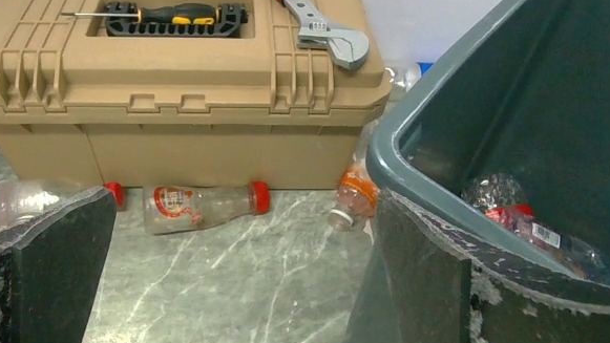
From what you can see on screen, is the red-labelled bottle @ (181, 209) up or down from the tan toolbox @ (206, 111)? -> down
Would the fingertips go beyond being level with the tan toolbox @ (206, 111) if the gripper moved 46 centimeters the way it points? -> yes
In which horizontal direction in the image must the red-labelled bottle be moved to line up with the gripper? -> right
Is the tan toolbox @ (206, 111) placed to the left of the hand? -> yes
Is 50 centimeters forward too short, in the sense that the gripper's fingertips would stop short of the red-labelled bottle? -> no
